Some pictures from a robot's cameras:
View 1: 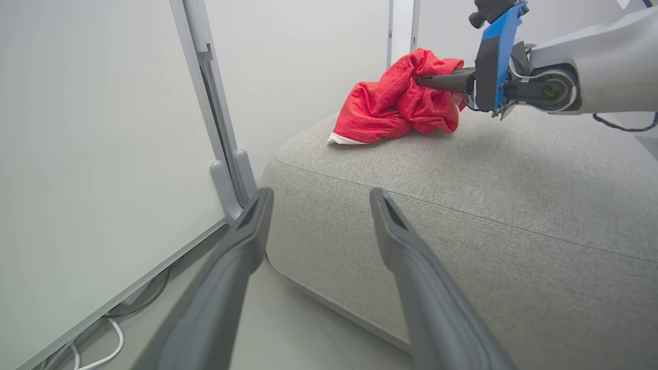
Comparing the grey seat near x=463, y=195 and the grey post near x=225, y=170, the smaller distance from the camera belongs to the grey seat.
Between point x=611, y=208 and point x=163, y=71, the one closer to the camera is point x=611, y=208.
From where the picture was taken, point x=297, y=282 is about 454 millimetres away.
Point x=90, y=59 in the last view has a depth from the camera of 380 millimetres.
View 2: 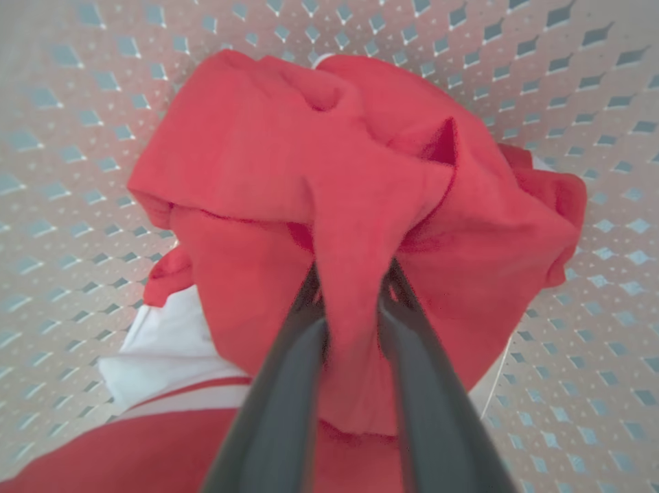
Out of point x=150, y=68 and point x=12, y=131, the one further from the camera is point x=150, y=68.
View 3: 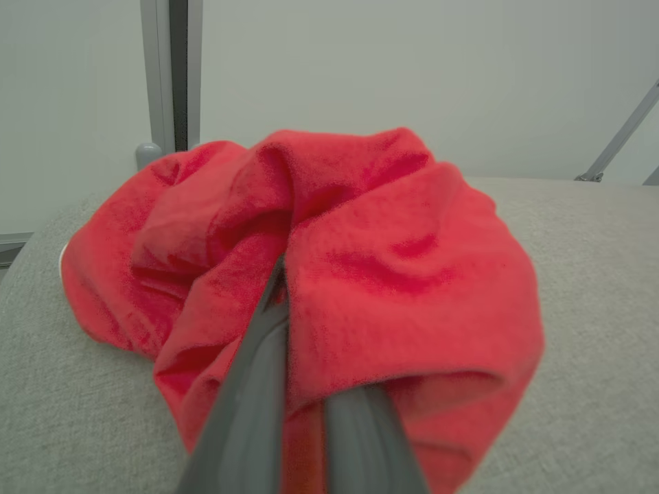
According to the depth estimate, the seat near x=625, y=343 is 201 millimetres from the camera.
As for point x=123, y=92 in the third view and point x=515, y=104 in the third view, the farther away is point x=515, y=104 in the third view.
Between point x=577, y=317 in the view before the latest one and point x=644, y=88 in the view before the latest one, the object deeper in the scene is point x=577, y=317 in the view before the latest one.
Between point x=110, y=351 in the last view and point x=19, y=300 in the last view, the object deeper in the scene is point x=19, y=300 in the last view.
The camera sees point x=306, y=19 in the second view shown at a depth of 123 millimetres.
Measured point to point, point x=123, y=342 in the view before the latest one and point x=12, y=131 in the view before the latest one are 107 millimetres apart.
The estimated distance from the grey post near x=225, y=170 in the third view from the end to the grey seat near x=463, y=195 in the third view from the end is 574 millimetres.
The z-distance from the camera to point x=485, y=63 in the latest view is 621 millimetres.
